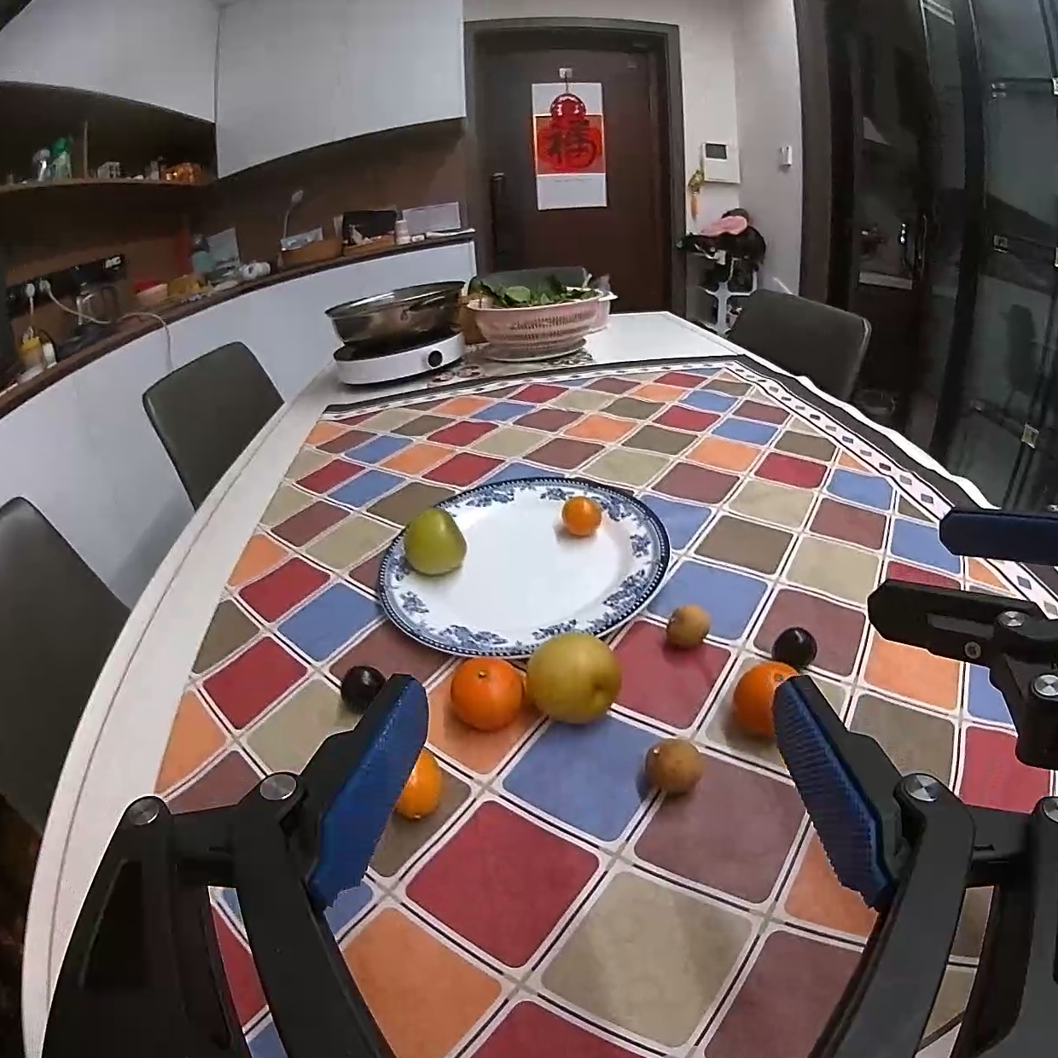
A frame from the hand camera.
Operator: So if the large orange at 423,789 were to go to where the blue-rimmed plate at 527,581 is, what's that move in the camera's left/right, up/down and forward/back?
Robot: Right 3.1 cm, up 8.9 cm, forward 15.7 cm.
Operator: I'm curious, is the yellow-green fruit at 574,670 narrower than 2 cm? True or false?
Robot: False.
Operator: Measured from the camera, is the yellow-green fruit at 574,670 closer or farther than the blue-rimmed plate at 527,581?
Robot: Closer.
